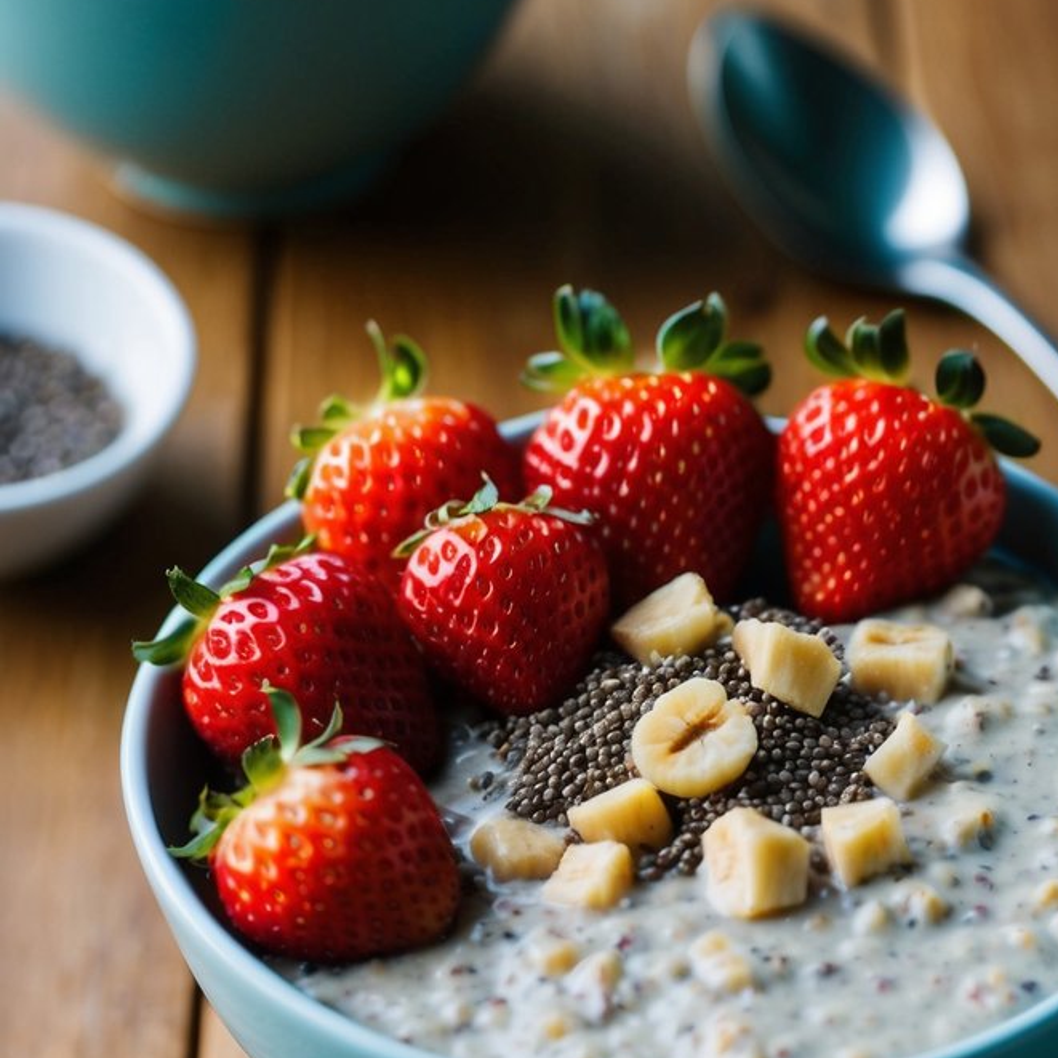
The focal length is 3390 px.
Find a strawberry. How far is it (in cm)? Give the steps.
Pixel: (655, 442)
Edge pixels: (593, 293), (721, 597)
Size in pixels = sqrt((721 - 593)**2 + (597 - 293)**2) = 330 px
Actual size ~ 4.1 cm
Distance from the camera = focal length * actual size / size in pixels = 3390 * 4.1 / 330 = 42.1 cm
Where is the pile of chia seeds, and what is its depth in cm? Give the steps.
Pixel: (767, 785)
Edge pixels: (495, 749), (887, 733)
Size in pixels = sqrt((887 - 495)**2 + (749 - 733)**2) = 392 px
Actual size ~ 4.7 cm
Distance from the camera = focal length * actual size / size in pixels = 3390 * 4.7 / 392 = 40.6 cm
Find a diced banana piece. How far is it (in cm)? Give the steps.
Pixel: (693, 740)
Edge pixels: (639, 770), (746, 709)
Size in pixels = sqrt((746 - 639)**2 + (770 - 709)**2) = 123 px
Actual size ~ 1.4 cm
Distance from the camera = focal length * actual size / size in pixels = 3390 * 1.4 / 123 = 38.6 cm
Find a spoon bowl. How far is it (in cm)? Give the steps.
Pixel: (825, 151)
Edge pixels: (697, 37), (946, 248)
Size in pixels = sqrt((946 - 697)**2 + (248 - 37)**2) = 326 px
Actual size ~ 5.5 cm
Distance from the camera = focal length * actual size / size in pixels = 3390 * 5.5 / 326 = 57.2 cm
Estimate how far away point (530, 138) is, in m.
0.594
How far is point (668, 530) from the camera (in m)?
0.422
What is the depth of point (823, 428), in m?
0.424
